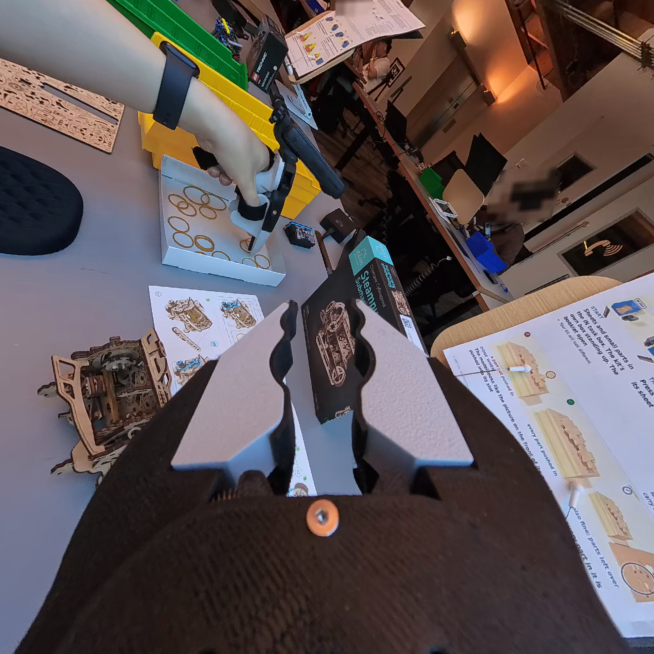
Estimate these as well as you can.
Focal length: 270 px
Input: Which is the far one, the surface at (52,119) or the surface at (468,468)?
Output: The surface at (52,119).
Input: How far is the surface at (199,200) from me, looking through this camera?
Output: 44.8 cm.
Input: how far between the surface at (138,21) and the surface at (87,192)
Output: 36.3 cm.
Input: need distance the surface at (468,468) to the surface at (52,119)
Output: 56.7 cm.
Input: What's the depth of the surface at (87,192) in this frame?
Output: 33.2 cm.
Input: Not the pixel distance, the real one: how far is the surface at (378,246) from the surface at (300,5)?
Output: 577.1 cm.
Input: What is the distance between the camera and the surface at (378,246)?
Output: 36.4 cm.
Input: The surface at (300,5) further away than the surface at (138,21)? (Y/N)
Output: Y.
